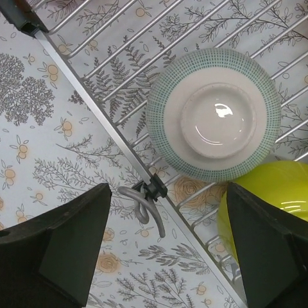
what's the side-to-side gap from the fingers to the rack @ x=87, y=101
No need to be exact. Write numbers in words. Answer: Six centimetres to the left.
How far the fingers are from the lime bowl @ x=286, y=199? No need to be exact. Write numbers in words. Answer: Nine centimetres.
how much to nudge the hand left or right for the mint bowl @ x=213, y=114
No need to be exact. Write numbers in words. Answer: Three centimetres to the right.
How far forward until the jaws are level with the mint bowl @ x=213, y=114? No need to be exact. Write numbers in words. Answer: Four centimetres.
